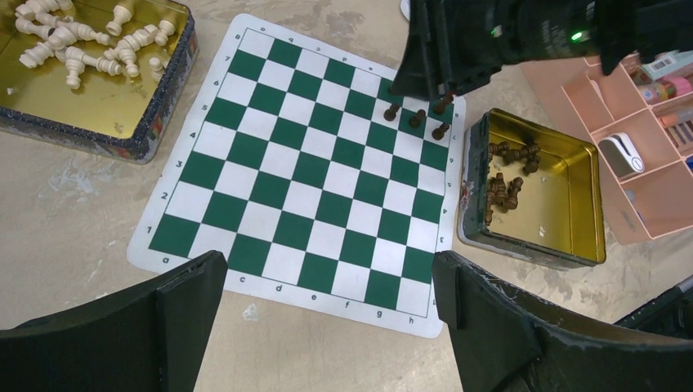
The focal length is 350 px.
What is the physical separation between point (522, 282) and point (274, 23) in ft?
1.512

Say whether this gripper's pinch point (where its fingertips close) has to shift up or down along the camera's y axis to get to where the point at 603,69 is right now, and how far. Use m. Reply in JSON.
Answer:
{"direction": "up", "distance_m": 0.114}

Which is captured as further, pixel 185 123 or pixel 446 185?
pixel 446 185

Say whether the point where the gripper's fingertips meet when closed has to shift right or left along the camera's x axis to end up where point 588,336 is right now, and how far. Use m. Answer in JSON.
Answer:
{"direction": "right", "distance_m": 0.050}

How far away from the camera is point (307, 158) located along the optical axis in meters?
0.409

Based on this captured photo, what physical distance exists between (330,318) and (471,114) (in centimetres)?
34.1

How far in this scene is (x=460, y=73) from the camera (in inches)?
12.01

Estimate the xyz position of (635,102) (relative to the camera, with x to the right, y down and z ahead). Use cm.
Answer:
(39.5, -13.5, 48.3)

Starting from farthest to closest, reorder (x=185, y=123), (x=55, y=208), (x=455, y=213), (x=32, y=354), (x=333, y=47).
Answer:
(x=333, y=47), (x=455, y=213), (x=185, y=123), (x=55, y=208), (x=32, y=354)

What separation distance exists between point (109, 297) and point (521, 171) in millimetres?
506

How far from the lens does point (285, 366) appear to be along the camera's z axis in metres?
0.337

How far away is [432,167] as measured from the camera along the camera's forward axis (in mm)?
451

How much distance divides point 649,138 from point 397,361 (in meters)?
0.459

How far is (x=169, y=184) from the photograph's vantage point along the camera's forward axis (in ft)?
1.178

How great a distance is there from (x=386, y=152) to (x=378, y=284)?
16.3cm

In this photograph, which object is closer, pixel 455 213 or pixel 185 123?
pixel 185 123

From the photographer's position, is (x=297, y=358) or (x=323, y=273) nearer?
(x=297, y=358)

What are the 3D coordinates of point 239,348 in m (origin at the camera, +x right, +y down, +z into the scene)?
(-0.107, 0.141, 0.331)

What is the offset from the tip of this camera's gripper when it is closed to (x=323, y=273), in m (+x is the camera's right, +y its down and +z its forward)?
(-0.023, 0.054, 0.225)

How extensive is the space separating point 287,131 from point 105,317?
0.354 m

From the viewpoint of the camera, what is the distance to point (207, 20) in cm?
43.4

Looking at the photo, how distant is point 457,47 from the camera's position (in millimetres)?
294

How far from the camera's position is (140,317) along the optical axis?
0.283ft

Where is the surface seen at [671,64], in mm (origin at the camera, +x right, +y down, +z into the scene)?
(519, -219, 565)

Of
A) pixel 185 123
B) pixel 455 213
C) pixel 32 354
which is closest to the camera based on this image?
pixel 32 354

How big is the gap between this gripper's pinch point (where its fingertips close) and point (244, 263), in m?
0.234

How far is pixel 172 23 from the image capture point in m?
0.397
